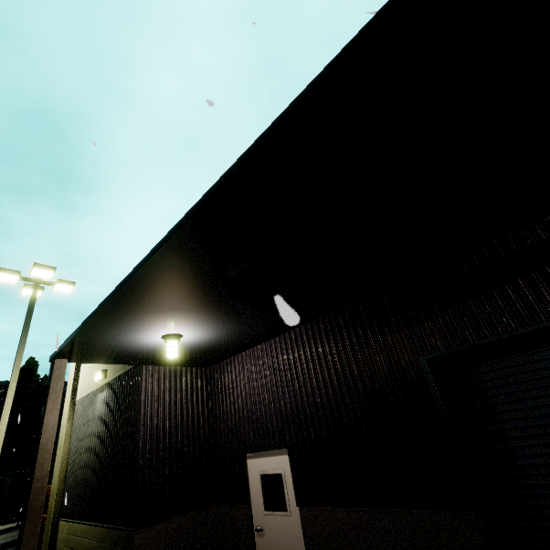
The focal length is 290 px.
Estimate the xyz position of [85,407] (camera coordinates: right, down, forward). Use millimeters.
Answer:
(-6423, 4511, 9663)

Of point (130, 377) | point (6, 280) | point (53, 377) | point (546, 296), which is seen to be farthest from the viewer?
point (6, 280)

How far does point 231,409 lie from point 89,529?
471cm

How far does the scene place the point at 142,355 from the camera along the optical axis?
675 centimetres

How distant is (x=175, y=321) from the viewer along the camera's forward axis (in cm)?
528

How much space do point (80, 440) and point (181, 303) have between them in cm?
820

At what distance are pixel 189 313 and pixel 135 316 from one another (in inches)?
34.3

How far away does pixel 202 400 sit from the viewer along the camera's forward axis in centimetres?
821

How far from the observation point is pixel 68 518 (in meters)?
8.42

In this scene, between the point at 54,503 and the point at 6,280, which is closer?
the point at 54,503

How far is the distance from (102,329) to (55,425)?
2321mm

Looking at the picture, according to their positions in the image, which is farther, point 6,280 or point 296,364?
point 6,280

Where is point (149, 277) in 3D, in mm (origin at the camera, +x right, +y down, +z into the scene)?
(-1677, 39, 3848)

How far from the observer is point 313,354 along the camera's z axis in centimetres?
631

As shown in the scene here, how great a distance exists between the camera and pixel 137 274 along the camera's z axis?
12.3 ft

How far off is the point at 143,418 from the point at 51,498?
242 inches

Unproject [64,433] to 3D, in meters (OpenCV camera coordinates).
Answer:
(-7.38, 5.56, 9.97)

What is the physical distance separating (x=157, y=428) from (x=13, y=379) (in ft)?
20.8

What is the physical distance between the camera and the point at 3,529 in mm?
21837

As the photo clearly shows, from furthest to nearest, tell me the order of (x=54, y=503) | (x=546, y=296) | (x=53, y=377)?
(x=54, y=503)
(x=53, y=377)
(x=546, y=296)

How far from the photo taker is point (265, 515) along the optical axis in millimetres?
6251

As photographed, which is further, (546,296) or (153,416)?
(153,416)

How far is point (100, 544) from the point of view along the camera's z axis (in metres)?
6.69
